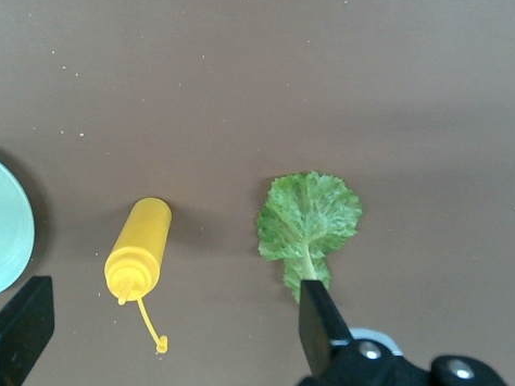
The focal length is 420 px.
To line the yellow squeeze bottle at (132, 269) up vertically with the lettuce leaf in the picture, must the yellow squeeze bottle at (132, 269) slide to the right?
Yes.
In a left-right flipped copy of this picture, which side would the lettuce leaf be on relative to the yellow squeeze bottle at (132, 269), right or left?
Left.
